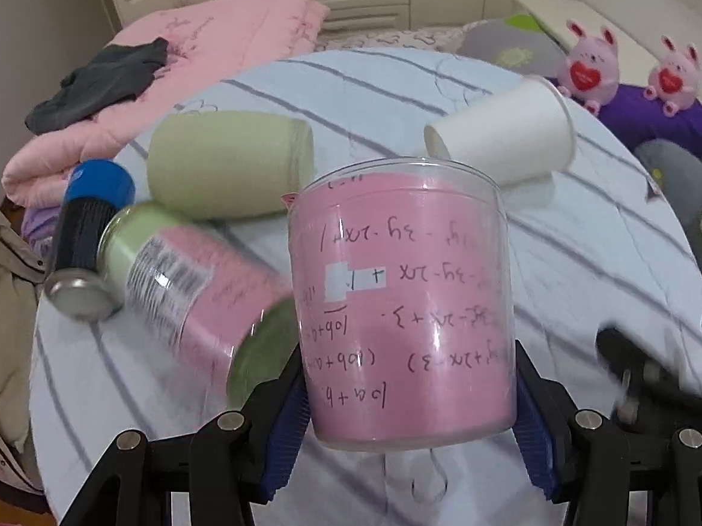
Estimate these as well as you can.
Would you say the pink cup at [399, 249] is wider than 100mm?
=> no
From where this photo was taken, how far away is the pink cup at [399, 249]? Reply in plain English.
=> The pink cup at [399, 249] has a depth from the camera of 3.2in.
